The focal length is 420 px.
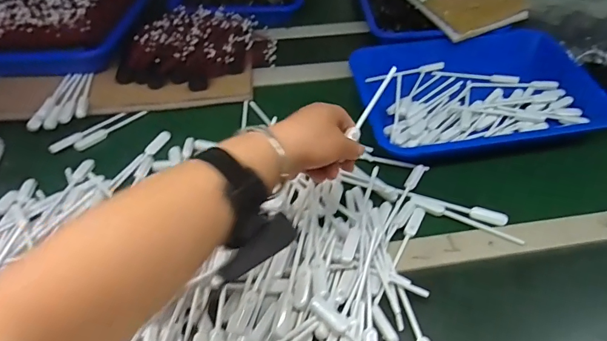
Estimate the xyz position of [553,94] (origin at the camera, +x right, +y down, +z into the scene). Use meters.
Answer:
(0.417, -0.127, 0.652)

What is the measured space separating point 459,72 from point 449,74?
2.1 centimetres

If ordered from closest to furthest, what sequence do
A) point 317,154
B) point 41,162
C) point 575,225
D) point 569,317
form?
point 317,154 < point 569,317 < point 575,225 < point 41,162

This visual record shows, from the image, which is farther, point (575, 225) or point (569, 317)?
point (575, 225)

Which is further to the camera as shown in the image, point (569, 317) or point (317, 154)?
point (569, 317)

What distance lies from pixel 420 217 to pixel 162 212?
33.8cm

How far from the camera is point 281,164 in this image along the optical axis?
0.345 meters

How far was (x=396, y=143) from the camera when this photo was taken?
0.588 meters

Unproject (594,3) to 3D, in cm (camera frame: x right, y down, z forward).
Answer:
(61.4, -35.1, 82.0)

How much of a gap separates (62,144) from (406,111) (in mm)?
507

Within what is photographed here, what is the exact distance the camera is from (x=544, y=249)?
45.8cm

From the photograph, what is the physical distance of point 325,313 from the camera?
402mm

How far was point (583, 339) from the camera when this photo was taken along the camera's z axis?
391 millimetres

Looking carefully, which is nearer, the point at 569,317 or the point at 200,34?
the point at 569,317

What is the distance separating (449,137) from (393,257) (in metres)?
0.209

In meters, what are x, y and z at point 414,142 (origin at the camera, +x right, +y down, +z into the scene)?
(0.160, -0.040, 0.578)

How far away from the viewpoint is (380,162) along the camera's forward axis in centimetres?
57.3

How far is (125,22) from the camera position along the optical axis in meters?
0.769

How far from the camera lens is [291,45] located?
2.626 feet

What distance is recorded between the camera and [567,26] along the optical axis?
73.3 cm

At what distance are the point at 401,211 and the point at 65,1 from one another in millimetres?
686

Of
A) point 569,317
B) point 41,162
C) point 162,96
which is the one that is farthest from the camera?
point 162,96

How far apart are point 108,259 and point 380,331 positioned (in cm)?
27.2
